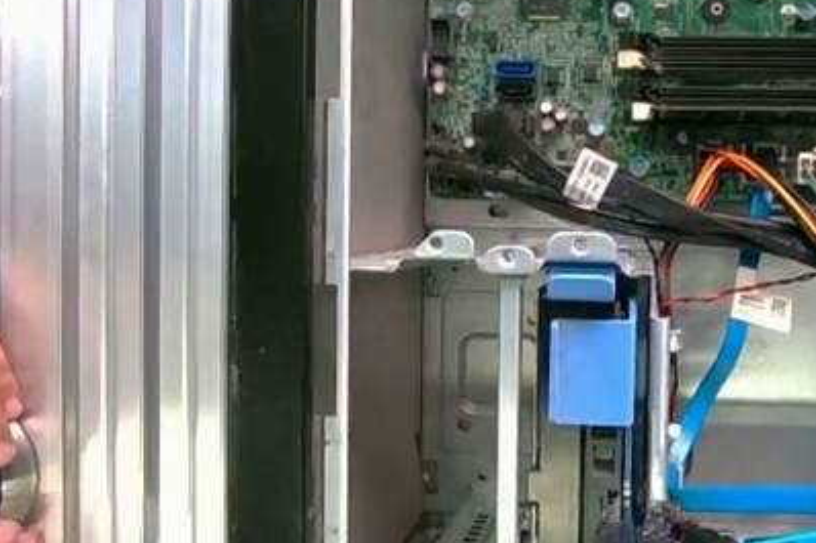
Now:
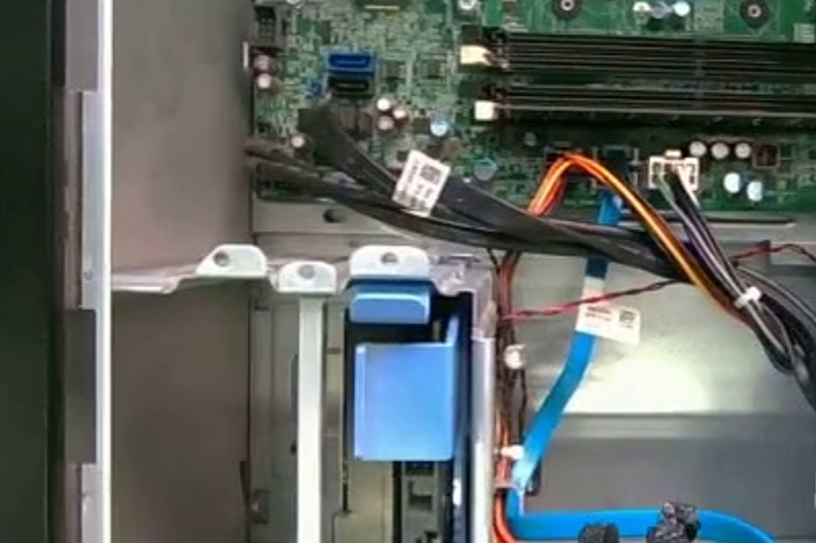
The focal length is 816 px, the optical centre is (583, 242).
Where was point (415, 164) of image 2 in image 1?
[585, 161]
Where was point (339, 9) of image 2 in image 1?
[504, 20]
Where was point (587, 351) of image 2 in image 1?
[741, 337]
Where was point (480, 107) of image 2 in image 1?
[637, 108]
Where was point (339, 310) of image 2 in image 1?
[533, 289]
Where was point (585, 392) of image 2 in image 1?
[736, 377]
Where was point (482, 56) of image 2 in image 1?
[638, 60]
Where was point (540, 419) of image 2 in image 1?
[695, 401]
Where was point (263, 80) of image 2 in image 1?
[438, 87]
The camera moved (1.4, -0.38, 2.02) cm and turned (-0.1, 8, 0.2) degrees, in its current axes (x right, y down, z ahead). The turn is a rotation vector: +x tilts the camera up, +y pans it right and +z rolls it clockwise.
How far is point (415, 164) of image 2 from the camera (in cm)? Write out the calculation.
In image 1: (585, 161)
Lens distortion: small
Without the rotation = (585, 161) rotated by (0.1, -8, -0.2) degrees = (470, 159)
Disparity in x = 470 - 415 = 55 px
Pixels from centre = 470 - 583 = -113 px
Depth = (focal length · move right - pixels from centre · move ahead) / disparity = (816 · 1.4 - (-113) · 2.02) / 55 = (1142.4 - (-228.26)) / 55 = 1370.66 / 55 = 24.9 cm
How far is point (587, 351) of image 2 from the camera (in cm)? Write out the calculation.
In image 1: (741, 337)
Lens distortion: small
Without the rotation = (741, 337) rotated by (0.1, -8, -0.2) degrees = (625, 334)
Disparity in x = 625 - 587 = 38 px
Pixels from centre = 625 - 583 = 42 px
Depth = (focal length · move right - pixels from centre · move ahead) / disparity = (816 · 1.4 - 42 · 2.02) / 38 = (1142.4 - 84.84) / 38 = 1057.56 / 38 = 27.8 cm
